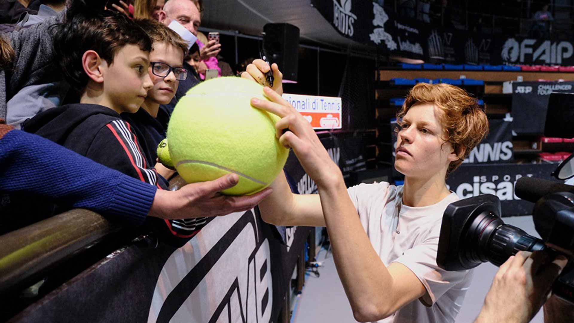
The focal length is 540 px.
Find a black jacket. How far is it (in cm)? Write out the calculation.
Position in the image: (110, 152)
Edges: (58, 107), (198, 229)
Size in the image = √((198 - 58)² + (229 - 107)²) = 186 px
Physical size ≈ 39.8 cm
Depth = focal length × physical size / size in the image = 540 × 39.8 / 186 = 115.5 cm
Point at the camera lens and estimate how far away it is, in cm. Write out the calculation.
Position in the image: (496, 240)
Edges: (465, 240), (543, 242)
Size in the image = √((543 - 465)² + (242 - 240)²) = 78 px
Physical size ≈ 14.4 cm
Depth = focal length × physical size / size in the image = 540 × 14.4 / 78 = 99.7 cm
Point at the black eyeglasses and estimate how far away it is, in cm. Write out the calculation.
Position in the image: (167, 69)
Edges: (150, 64), (186, 75)
Size in the image = √((186 - 150)² + (75 - 64)²) = 38 px
Physical size ≈ 12.0 cm
Depth = focal length × physical size / size in the image = 540 × 12.0 / 38 = 170.5 cm
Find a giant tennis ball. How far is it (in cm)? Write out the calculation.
Position in the image: (225, 136)
Edges: (181, 98), (273, 177)
Size in the image = √((273 - 181)² + (177 - 98)²) = 121 px
Physical size ≈ 21.9 cm
Depth = focal length × physical size / size in the image = 540 × 21.9 / 121 = 97.7 cm
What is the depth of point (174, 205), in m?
0.99
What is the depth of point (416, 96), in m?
1.48
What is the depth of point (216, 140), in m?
0.94
